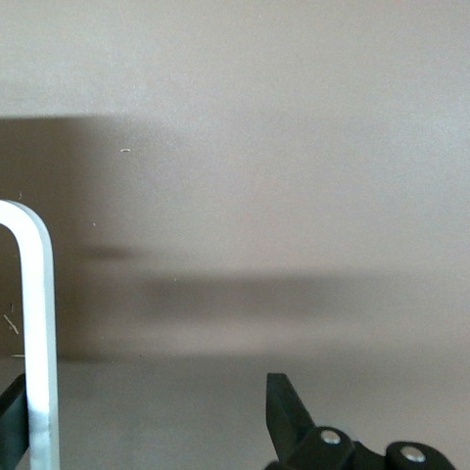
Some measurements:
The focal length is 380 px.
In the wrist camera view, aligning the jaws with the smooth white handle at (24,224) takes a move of 4.1 cm left and 7.0 cm up.
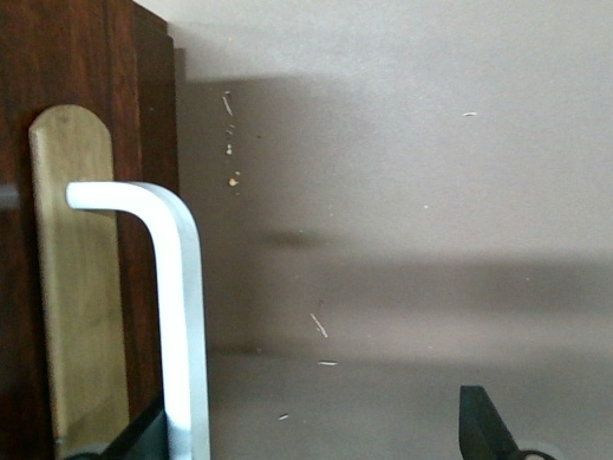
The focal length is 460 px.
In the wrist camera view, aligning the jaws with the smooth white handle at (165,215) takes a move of 4.1 cm left and 6.8 cm up.
